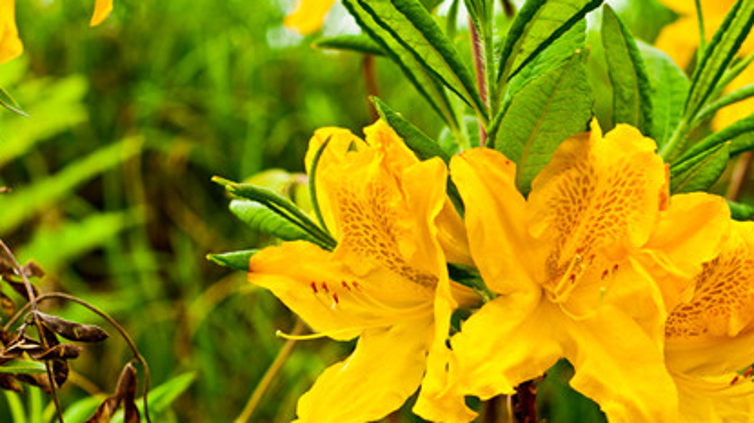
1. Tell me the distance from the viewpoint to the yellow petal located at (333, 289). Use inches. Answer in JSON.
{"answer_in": 12.7}
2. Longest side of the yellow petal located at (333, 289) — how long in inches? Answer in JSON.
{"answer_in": 1.6}
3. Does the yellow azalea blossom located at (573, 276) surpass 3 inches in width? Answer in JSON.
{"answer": false}
